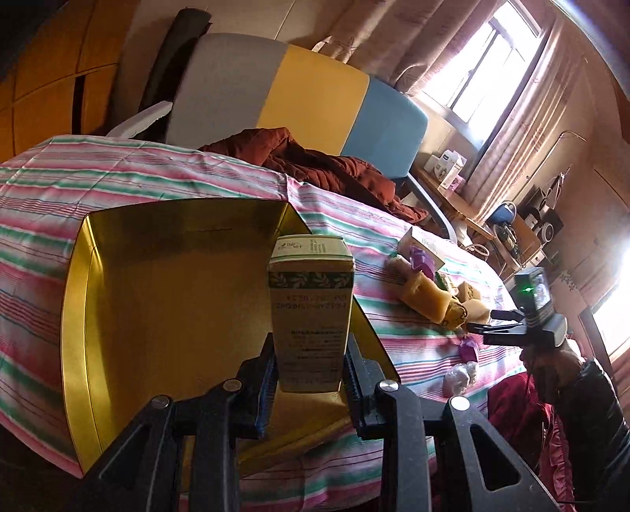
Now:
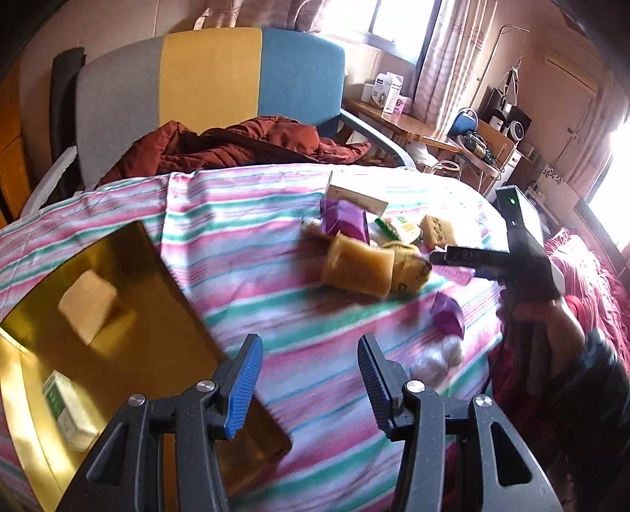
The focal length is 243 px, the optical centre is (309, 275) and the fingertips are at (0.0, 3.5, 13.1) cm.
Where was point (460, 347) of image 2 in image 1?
[475, 372]
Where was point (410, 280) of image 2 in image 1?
[452, 319]
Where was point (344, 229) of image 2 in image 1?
[424, 270]
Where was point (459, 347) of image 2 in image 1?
[474, 372]
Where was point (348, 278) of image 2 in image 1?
[417, 304]
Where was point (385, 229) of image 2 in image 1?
[440, 281]
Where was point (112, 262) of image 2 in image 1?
[247, 222]
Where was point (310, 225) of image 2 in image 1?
[399, 260]
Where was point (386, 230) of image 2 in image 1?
[440, 281]
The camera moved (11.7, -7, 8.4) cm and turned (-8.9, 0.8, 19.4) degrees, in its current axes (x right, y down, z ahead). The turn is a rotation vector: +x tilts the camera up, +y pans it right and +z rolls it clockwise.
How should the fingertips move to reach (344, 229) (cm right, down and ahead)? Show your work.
Match in image 1: (424, 270)
Lens distortion: too large to triangulate
Estimated depth ≈ 26.3 cm
Right of the camera = (x - centre x) · depth / focal length = (344 - 309) · 26.3 / 243 = 3.8 cm
Down from the camera = (y - centre y) · depth / focal length = (229 - 275) · 26.3 / 243 = -5.0 cm
Offset = (right, down, depth) - fingertips = (3.8, -5.0, 26.3) - (0.0, 3.5, 13.1) = (3.8, -8.5, 13.2) cm
Between the fingers? no
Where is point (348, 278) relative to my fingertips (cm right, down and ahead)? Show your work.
Match in image 1: (417, 304)
Lens distortion: too large to triangulate
Estimated depth ≈ 25.6 cm
Right of the camera = (x - centre x) · depth / focal length = (348 - 309) · 25.6 / 243 = 4.1 cm
Down from the camera = (y - centre y) · depth / focal length = (278 - 275) · 25.6 / 243 = 0.3 cm
Offset = (right, down, depth) - fingertips = (4.1, 0.3, 25.6) - (0.0, 3.5, 13.1) = (4.1, -3.2, 12.5) cm
Between the fingers? no
